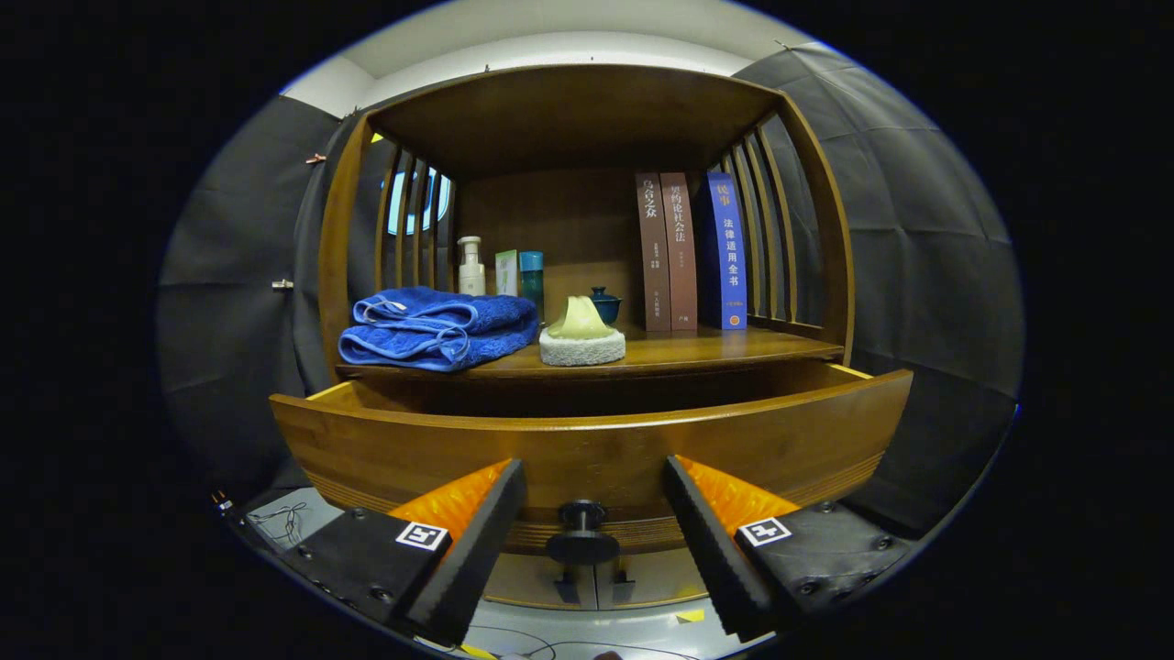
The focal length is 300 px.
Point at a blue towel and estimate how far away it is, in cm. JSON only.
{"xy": [426, 328], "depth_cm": 22.6}
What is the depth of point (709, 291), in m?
0.424
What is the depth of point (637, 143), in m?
0.404
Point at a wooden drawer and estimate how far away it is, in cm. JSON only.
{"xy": [789, 423], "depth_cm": 14.0}
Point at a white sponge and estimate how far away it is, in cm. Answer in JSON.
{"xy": [564, 351], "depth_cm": 23.0}
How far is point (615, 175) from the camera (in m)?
0.512
